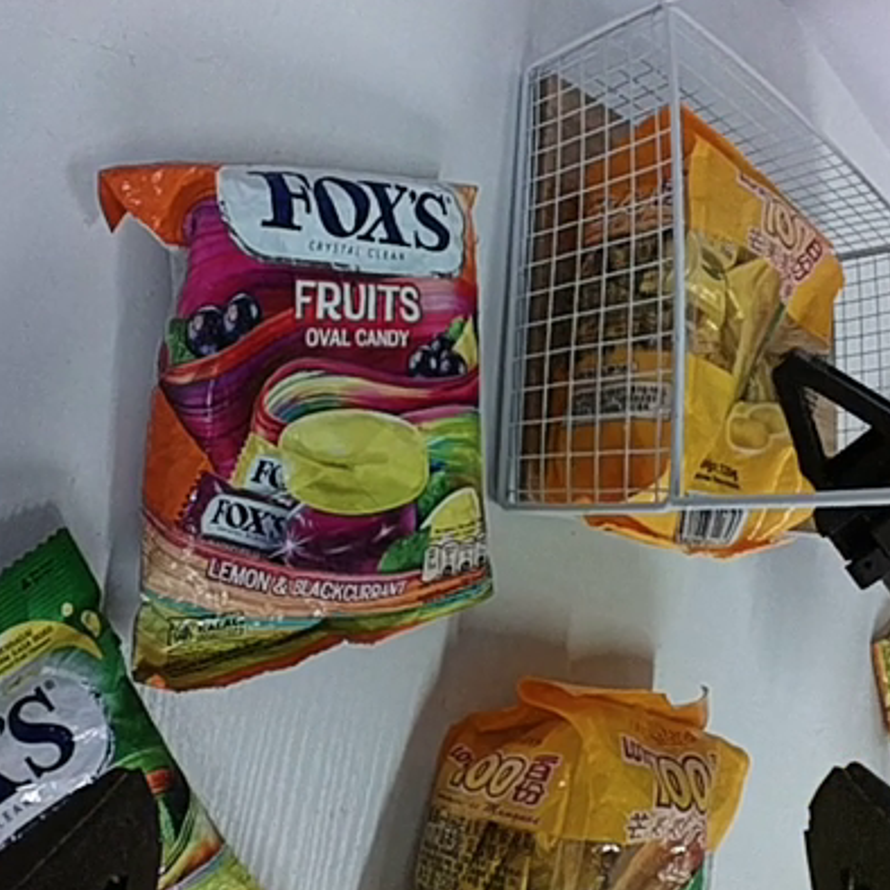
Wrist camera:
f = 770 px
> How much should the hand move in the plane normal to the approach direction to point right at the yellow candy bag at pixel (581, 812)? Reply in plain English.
The in-plane displacement from the gripper axis to the yellow candy bag at pixel (581, 812) amounts to 0.031 meters right and 0.122 meters down.
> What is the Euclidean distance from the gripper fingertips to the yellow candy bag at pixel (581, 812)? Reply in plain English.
The distance from the fingertips to the yellow candy bag at pixel (581, 812) is 0.155 meters.
